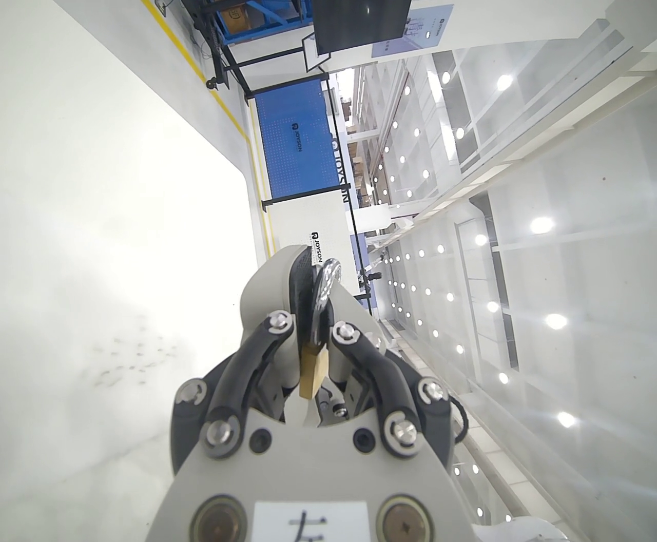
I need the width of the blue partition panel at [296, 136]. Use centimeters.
89.8 cm
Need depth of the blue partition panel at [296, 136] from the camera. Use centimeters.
317.1 cm
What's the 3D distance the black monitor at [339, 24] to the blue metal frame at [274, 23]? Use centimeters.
77.4 cm
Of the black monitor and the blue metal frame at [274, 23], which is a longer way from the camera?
the blue metal frame
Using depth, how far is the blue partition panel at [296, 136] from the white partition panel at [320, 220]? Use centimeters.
114.2 cm
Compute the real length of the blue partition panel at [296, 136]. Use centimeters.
140.0 cm
